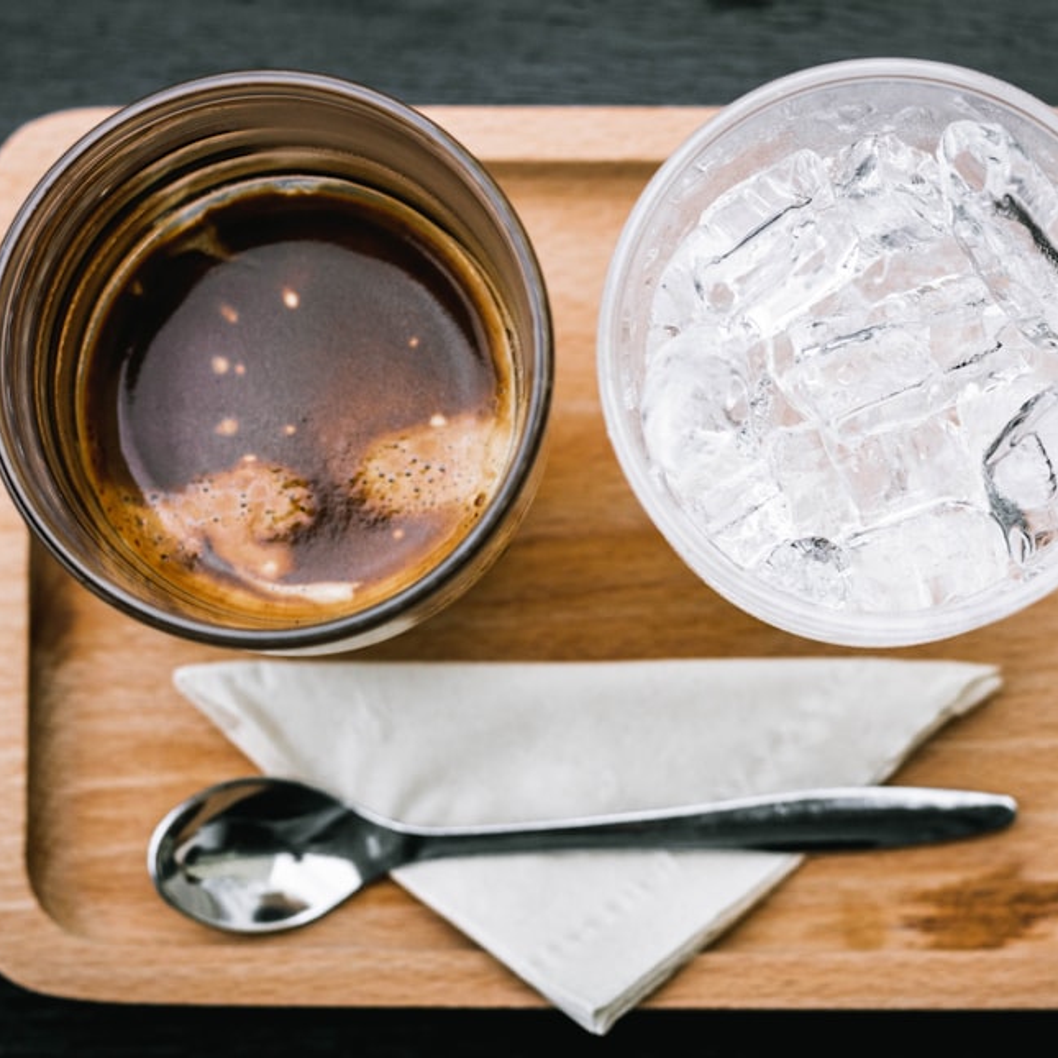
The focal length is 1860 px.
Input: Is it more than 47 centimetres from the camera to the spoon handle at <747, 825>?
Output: No.
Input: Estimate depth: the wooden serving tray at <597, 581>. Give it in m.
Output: Close to 0.337 metres.
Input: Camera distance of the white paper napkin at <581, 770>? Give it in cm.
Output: Around 33.7 centimetres.
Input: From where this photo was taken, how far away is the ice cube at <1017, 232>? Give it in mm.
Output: 313 millimetres or so.
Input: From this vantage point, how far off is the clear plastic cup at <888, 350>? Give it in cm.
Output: Close to 31.3 centimetres.
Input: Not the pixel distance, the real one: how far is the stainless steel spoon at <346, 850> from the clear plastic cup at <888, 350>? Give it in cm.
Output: roughly 13.1 centimetres
